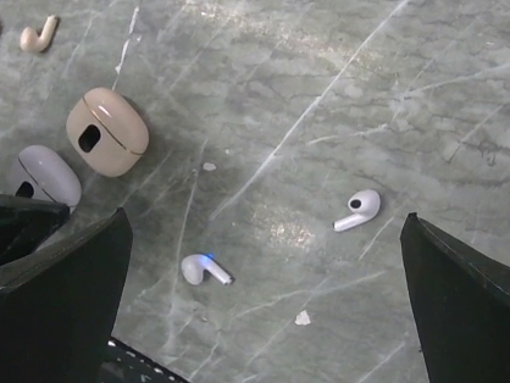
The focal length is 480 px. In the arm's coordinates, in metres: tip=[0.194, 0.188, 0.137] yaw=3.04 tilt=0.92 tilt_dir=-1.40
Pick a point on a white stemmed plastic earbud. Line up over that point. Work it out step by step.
White stemmed plastic earbud: at (194, 266)
Spot straight below the gripper: (346, 199)
Offset right in the image ≈ -0.093 m
Offset up in the image ≈ -0.043 m
Image right, in the arm's axes = (cos(yaw), sin(yaw)) = (cos(3.04), sin(3.04)) = (-0.995, 0.101)
Image up, in the arm's axes = (-sin(yaw), cos(yaw)) = (-0.101, -0.995)
Move = offset right · image right + offset up · image up = -0.093 · (-0.995, 0.101) + (-0.043) · (-0.101, -0.995) = (0.097, 0.033) m
Goal = tip + move = (0.194, 0.188) + (0.097, 0.033) = (0.291, 0.221) m
Distance to move = √(0.097² + 0.033²) = 0.102 m
Lined up before the move (within 0.02 m)? 0.102 ≥ 0.02, so no
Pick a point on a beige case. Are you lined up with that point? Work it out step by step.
Beige case: at (107, 133)
Spot straight below the gripper: (346, 199)
Offset right in the image ≈ -0.144 m
Offset up in the image ≈ 0.038 m
Image right, in the arm's axes = (cos(yaw), sin(yaw)) = (cos(3.04), sin(3.04)) = (-0.995, 0.101)
Image up, in the arm's axes = (-sin(yaw), cos(yaw)) = (-0.101, -0.995)
Move = offset right · image right + offset up · image up = -0.144 · (-0.995, 0.101) + 0.038 · (-0.101, -0.995) = (0.139, -0.052) m
Goal = tip + move = (0.194, 0.188) + (0.139, -0.052) = (0.333, 0.136) m
Distance to move = √(0.139² + (-0.052)²) = 0.148 m
Lined up (within 0.02 m)? 0.148 ≥ 0.02, so no
